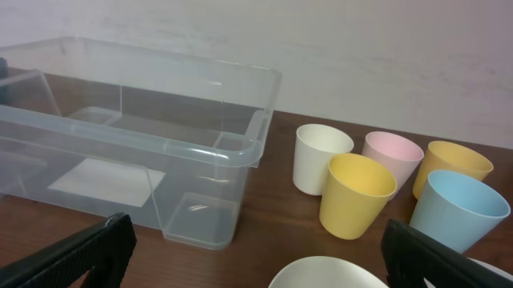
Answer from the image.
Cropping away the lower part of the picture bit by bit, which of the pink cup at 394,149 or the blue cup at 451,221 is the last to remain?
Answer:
the pink cup
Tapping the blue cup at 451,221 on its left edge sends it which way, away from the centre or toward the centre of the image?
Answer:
away from the centre
